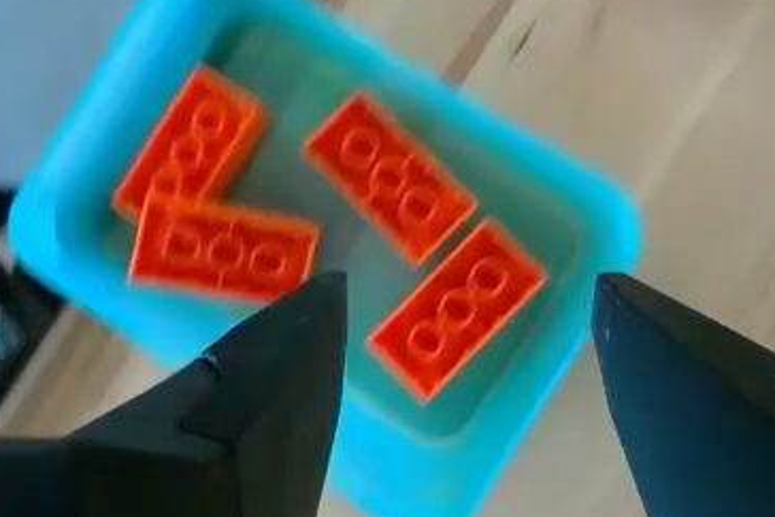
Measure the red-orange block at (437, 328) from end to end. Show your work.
Actual size ≈ 6.5 cm
Edge pixels: (394, 372), (519, 247)
Apparent size = √((519 - 394)² + (372 - 247)²) = 177 px
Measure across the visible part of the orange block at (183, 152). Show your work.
Actual size ≈ 3.5 cm
Edge pixels: (153, 132), (229, 183)
Apparent size = √((229 - 153)² + (183 - 132)²) = 92 px
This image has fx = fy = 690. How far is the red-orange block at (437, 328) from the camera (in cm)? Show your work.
Depth = focal length × actual size / apparent size = 690 × 6.5 / 177 = 25.3 cm
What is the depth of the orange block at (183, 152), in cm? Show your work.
Depth = focal length × actual size / apparent size = 690 × 3.5 / 92 = 26.2 cm
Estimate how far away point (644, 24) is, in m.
0.279
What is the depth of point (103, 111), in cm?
25.2
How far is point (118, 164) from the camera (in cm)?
27.6
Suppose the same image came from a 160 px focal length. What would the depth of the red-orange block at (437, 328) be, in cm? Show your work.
Depth = focal length × actual size / apparent size = 160 × 6.5 / 177 = 5.9 cm
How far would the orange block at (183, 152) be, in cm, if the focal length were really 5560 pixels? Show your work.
Depth = focal length × actual size / apparent size = 5560 × 3.5 / 92 = 211.5 cm
